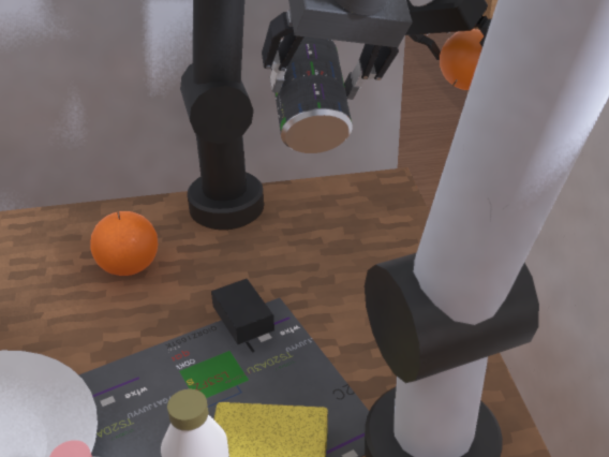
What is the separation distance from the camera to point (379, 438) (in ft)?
2.379

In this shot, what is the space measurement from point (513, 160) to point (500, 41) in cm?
7.3

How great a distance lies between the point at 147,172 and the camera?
119.5 centimetres

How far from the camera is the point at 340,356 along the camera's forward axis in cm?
85.7

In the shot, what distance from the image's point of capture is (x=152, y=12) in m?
1.047

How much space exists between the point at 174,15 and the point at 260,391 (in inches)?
20.98

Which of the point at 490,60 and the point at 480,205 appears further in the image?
the point at 480,205

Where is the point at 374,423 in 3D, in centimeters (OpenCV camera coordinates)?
(6.7, 18.4, 73.9)

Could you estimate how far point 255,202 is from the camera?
3.412 feet

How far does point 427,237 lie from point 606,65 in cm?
19.7

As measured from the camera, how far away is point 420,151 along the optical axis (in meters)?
2.336

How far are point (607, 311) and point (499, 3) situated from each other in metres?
0.536

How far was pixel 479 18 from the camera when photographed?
0.954 metres

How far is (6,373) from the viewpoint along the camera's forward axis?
0.826 m

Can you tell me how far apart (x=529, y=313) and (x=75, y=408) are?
0.457 meters

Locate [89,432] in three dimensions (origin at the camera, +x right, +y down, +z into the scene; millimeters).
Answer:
(-207, 197, 752)

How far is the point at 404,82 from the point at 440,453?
214.2 cm

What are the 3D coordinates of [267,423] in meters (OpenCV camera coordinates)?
(-0.035, 0.184, 0.738)

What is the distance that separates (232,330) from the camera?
2.869 feet
